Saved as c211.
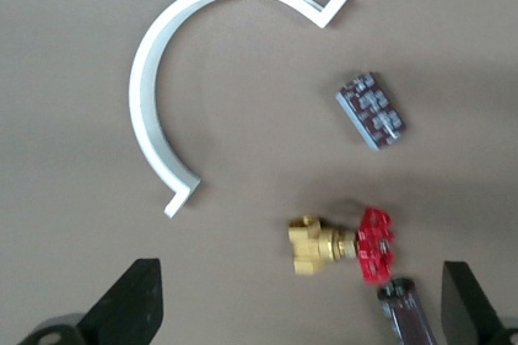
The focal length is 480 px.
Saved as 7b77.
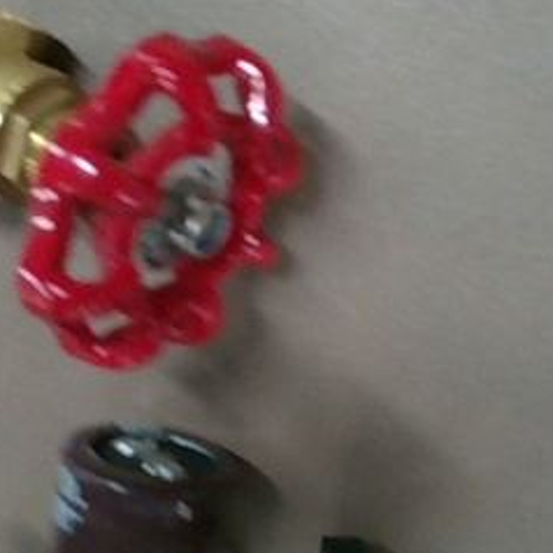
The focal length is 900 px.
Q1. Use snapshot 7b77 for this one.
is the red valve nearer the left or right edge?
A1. Left

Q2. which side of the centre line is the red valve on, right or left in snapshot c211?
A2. Right

